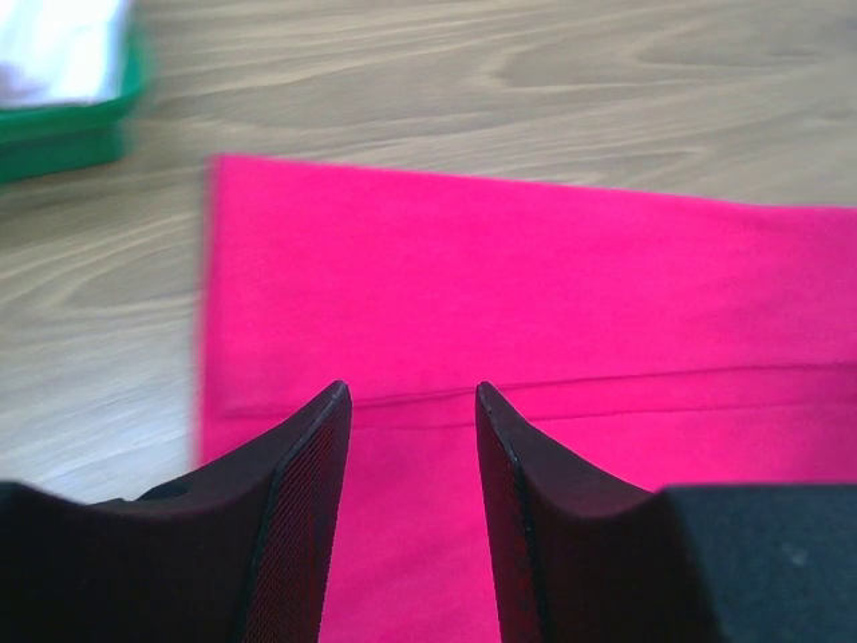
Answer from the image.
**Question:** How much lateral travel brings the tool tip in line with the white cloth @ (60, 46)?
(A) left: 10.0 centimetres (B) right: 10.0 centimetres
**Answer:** A

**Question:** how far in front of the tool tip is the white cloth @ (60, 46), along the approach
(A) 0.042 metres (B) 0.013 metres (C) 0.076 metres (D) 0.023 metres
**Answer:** C

